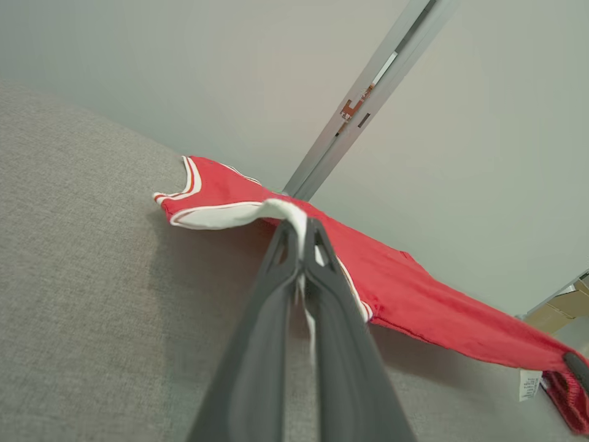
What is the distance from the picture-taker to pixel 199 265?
24.1 centimetres

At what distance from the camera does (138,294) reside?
0.641 ft

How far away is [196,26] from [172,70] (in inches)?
3.68

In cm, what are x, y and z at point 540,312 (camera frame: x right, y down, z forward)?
(97.5, 36.1, 117.2)

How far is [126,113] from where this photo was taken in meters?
0.604

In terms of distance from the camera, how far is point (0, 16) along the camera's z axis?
0.486 meters

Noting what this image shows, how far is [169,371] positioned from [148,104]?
0.583 meters

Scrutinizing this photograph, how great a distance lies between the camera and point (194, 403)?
170mm

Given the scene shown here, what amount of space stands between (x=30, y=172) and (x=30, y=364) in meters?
0.151

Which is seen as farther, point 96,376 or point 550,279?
point 550,279

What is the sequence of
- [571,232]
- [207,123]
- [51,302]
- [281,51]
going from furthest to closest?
[571,232], [207,123], [281,51], [51,302]

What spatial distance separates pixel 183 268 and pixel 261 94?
0.475m

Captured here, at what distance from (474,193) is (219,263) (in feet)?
2.474

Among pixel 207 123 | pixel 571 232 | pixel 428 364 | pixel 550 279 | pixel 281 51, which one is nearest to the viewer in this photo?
pixel 428 364

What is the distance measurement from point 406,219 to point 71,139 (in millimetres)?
752

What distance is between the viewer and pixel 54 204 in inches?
8.25

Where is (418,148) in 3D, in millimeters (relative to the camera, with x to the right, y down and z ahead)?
(288, -171, 693)

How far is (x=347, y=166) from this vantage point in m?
0.712

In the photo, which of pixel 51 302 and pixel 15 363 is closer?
pixel 15 363

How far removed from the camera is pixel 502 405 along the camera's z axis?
1.095 feet

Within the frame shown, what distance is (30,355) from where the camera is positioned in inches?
5.64

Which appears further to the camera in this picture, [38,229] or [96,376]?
[38,229]

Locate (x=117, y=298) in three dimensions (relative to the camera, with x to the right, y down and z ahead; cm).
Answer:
(-11.2, 4.9, 18.6)
